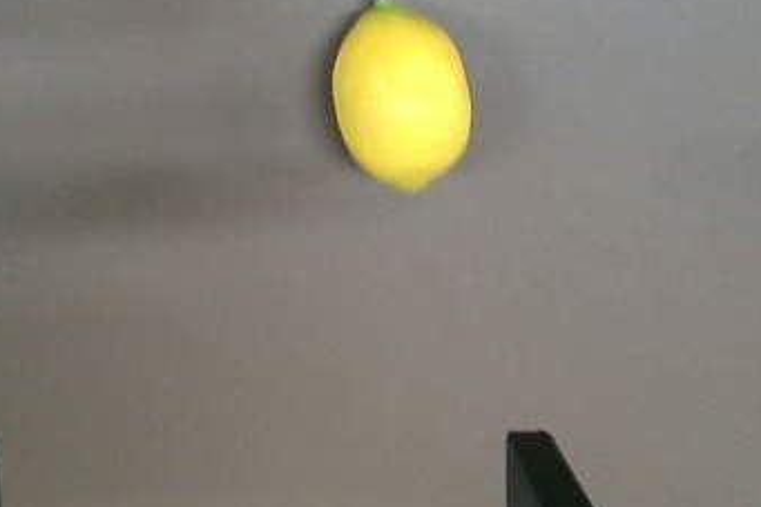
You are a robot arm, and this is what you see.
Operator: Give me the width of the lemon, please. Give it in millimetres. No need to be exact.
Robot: About 69 millimetres
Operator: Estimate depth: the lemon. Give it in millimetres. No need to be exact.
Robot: About 389 millimetres
